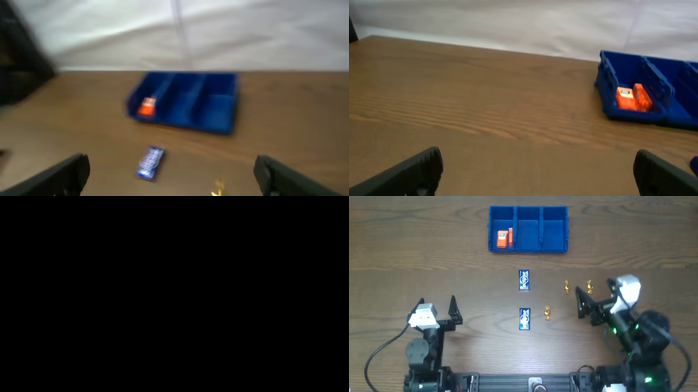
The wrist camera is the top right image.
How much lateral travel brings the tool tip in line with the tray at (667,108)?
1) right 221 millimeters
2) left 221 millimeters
1
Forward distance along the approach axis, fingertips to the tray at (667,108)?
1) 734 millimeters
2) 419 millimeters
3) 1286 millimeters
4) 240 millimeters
4
